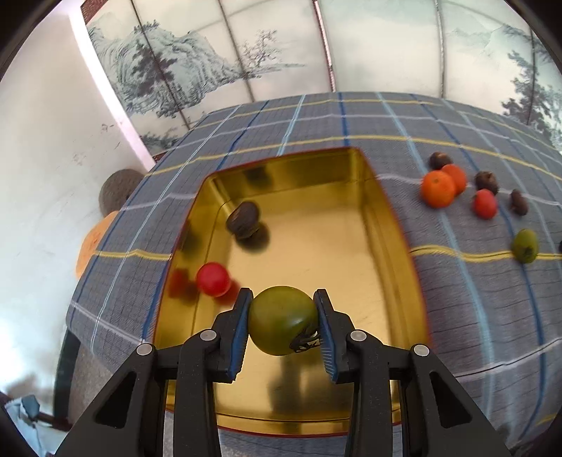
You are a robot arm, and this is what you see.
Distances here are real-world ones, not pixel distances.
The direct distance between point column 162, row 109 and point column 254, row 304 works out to 153.6 cm.
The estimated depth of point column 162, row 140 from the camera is 130.0 cm.
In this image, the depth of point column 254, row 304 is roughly 10.0 cm.
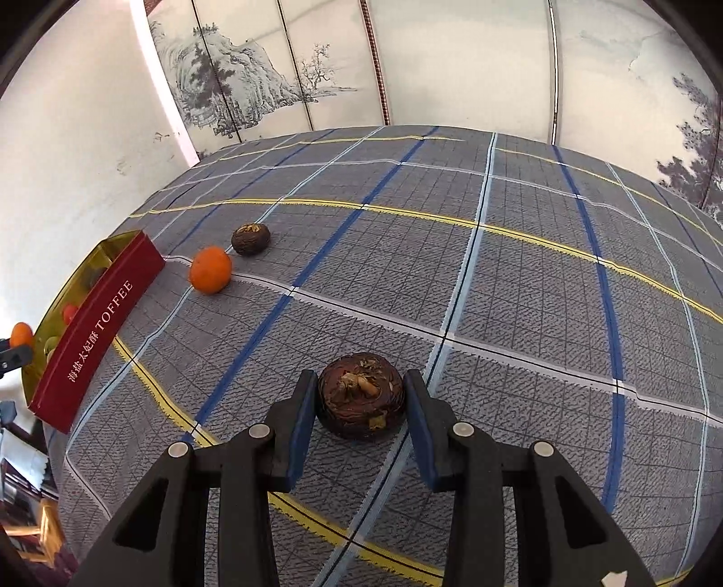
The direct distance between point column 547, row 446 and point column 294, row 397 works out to 8.9 cm.
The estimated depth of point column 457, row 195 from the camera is 23.2 cm.
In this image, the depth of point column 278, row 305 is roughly 17.8 cm.
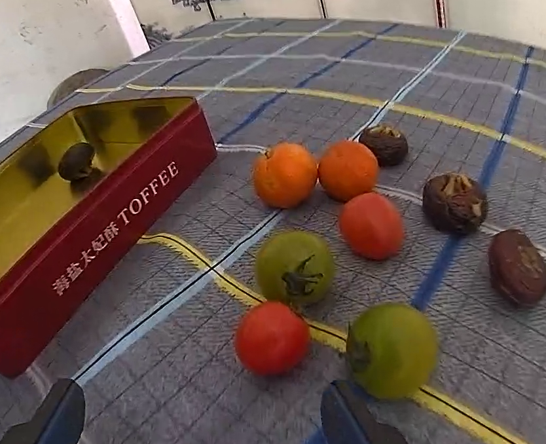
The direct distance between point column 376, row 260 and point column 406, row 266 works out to 1.6 cm.
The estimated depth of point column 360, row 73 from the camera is 40.2 cm.
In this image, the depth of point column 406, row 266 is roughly 19.7 cm.
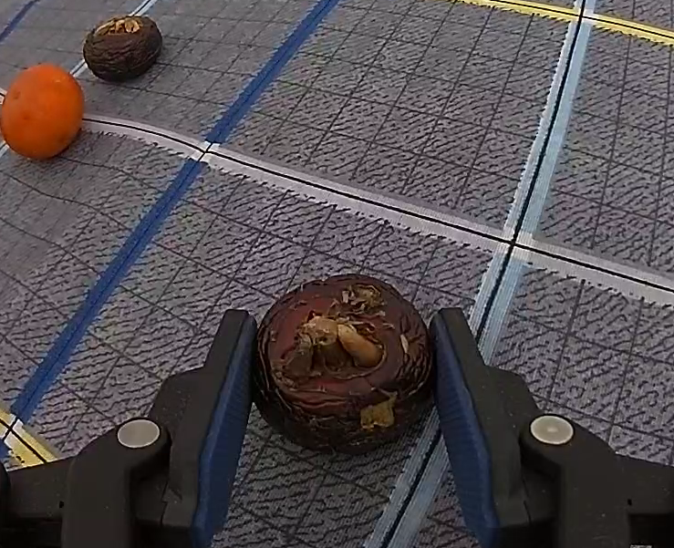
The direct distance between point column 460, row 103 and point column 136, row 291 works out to 11.5 cm.
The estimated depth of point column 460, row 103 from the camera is 17.1 cm.
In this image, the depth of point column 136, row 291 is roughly 15.6 cm.
